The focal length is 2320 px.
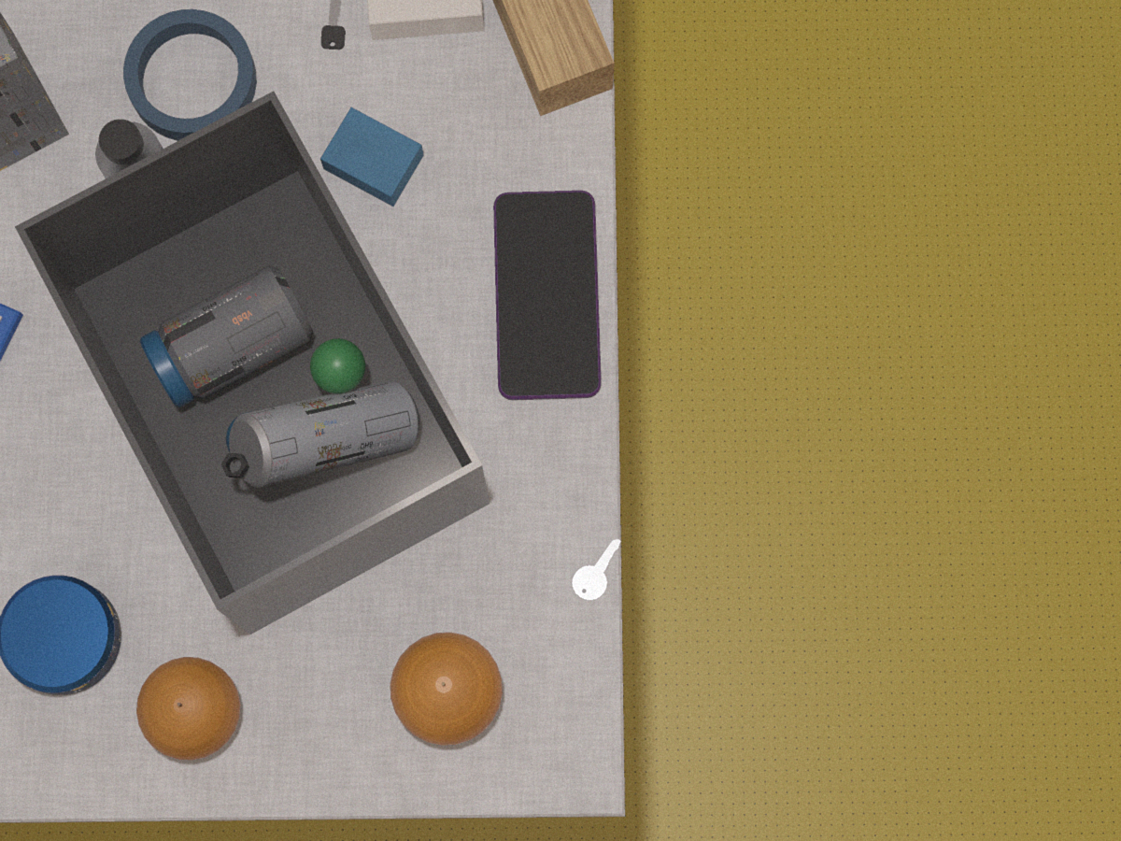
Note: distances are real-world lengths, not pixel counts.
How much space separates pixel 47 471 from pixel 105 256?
16.5 cm

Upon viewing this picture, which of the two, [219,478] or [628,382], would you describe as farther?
[628,382]

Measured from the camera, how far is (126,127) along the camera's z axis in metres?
1.664

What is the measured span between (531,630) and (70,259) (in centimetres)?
43.1

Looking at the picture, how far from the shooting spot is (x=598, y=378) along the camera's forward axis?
5.680 ft

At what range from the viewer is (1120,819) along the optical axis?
248.4 centimetres

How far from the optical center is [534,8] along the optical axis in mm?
1732

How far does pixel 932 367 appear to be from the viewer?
8.453 feet

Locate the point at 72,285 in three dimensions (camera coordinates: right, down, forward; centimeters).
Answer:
(-36.6, -10.1, 174.0)

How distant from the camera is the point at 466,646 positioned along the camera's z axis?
64.62 inches

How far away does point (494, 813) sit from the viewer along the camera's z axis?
1.679m

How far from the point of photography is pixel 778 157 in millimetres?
2622

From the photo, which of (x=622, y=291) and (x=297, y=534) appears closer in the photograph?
(x=297, y=534)

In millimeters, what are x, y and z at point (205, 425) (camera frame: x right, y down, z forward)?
(-264, 4, 1730)

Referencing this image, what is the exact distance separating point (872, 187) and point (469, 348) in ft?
3.245

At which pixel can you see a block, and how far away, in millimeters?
[372, 156], 1743 millimeters

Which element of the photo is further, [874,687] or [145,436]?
[874,687]

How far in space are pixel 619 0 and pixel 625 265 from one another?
31.3 cm
